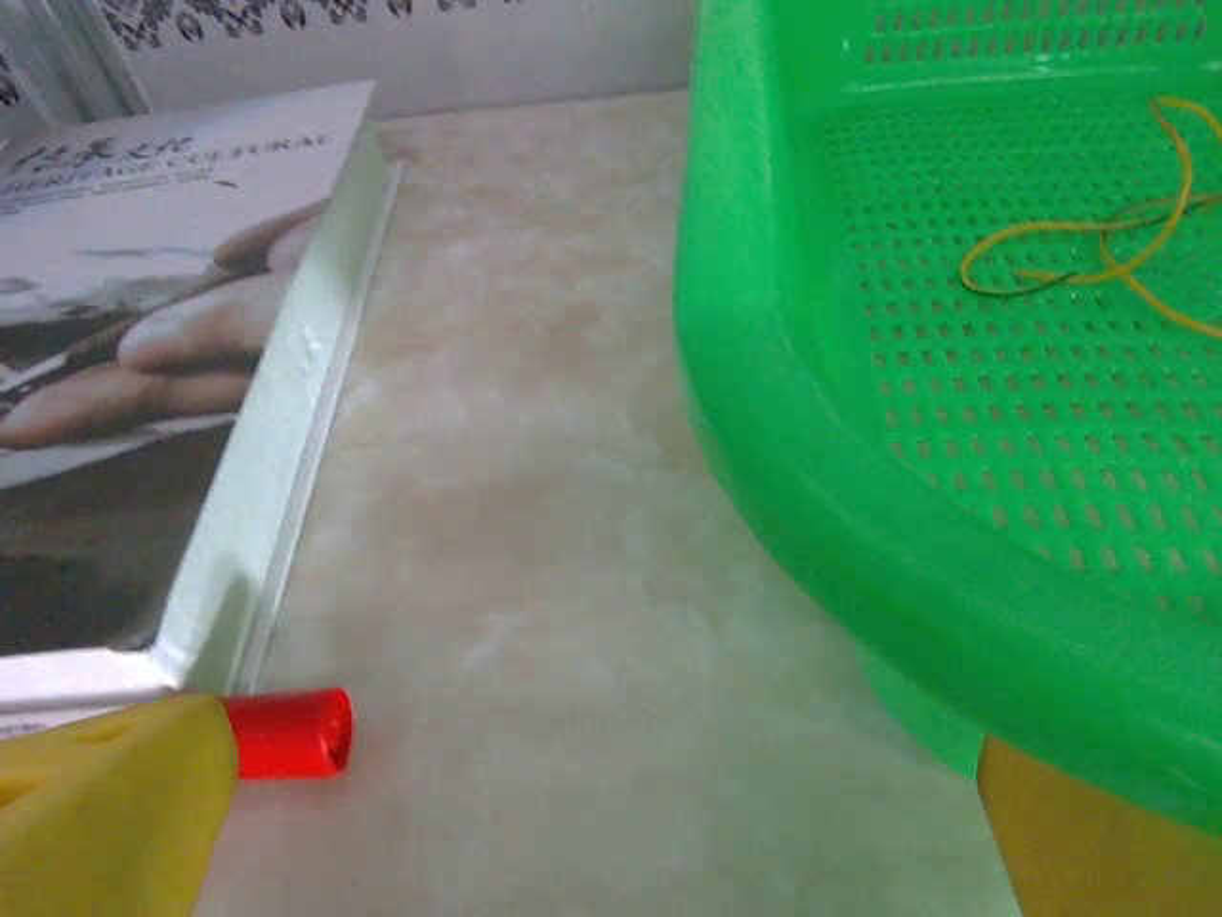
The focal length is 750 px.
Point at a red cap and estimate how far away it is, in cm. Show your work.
Location: (287, 734)
Endpoints: (286, 694), (294, 780)
Size in the image = √((294 − 286)² + (780 − 694)²) = 86 px
Physical size ≈ 1.7 cm
Distance = focal length × physical size / size in the image = 750 × 1.7 / 86 = 14.8 cm
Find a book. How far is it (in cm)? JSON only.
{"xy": [172, 363], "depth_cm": 20.0}
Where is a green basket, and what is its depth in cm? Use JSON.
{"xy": [802, 440], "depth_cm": 8.4}
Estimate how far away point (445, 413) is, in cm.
23.4
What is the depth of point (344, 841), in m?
0.151
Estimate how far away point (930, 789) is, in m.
0.145
